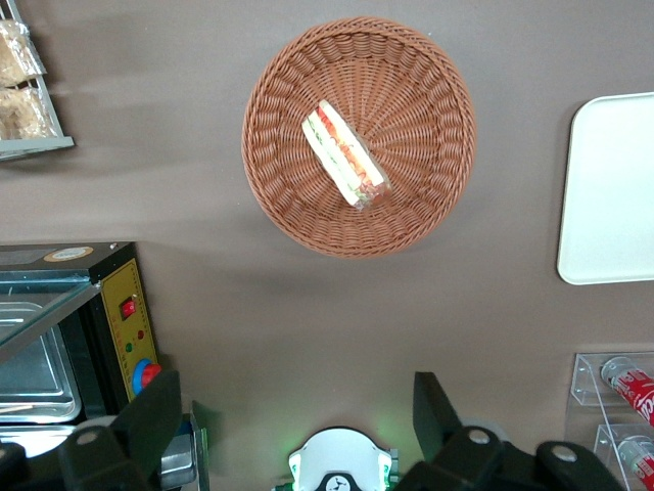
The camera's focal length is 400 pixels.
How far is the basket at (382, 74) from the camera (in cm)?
49.7
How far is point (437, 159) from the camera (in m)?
0.54
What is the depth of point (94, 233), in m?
0.61
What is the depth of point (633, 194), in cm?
55.3
